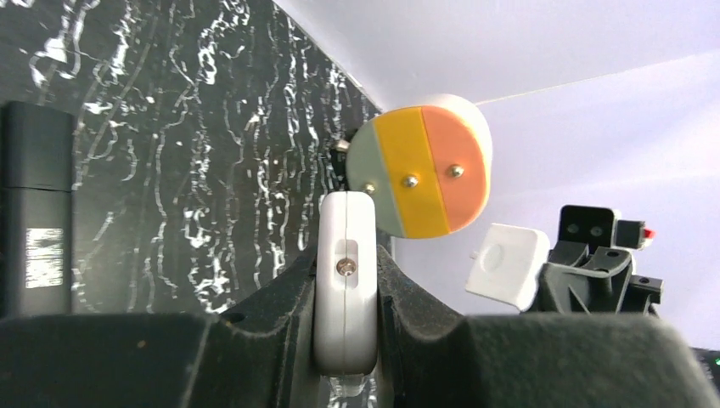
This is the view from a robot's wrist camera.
Along the viewing direction, how far away is pixel (684, 135)? Measure in centimeters.
Answer: about 67.8 cm
Along the viewing direction, how far away is pixel (261, 19)? Measure in centimeters.
Answer: about 53.2 cm
Along the viewing direction, how far away is pixel (573, 246)? Measure in centimeters.
Answer: about 28.7 cm
Along the viewing direction, how far away is pixel (66, 280)? Measure in centimeters.
Answer: about 26.3 cm
